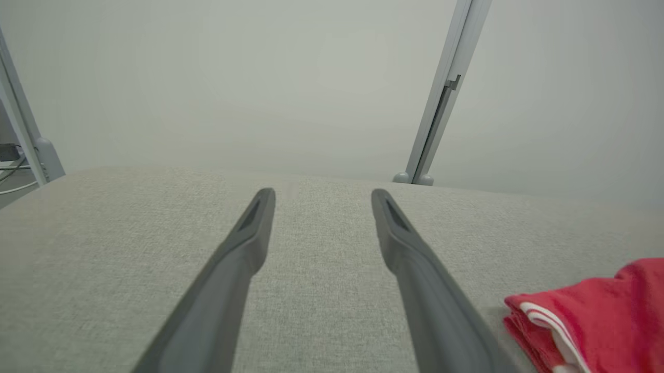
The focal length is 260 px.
proximity winner pixel (48, 247) vs pixel (272, 36):
pixel (48, 247)
proximity winner pixel (475, 61) vs pixel (222, 216):
pixel (222, 216)
proximity winner pixel (585, 159) vs pixel (140, 80):
pixel (140, 80)
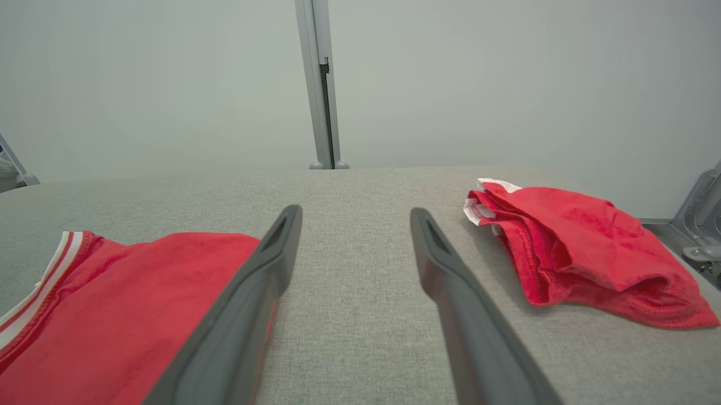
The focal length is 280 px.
proximity winner pixel (99, 63) vs pixel (461, 293):
pixel (461, 293)
proximity winner pixel (149, 170) vs pixel (232, 321):
pixel (232, 321)
proximity winner pixel (525, 116) vs pixel (166, 167):
pixel (525, 116)
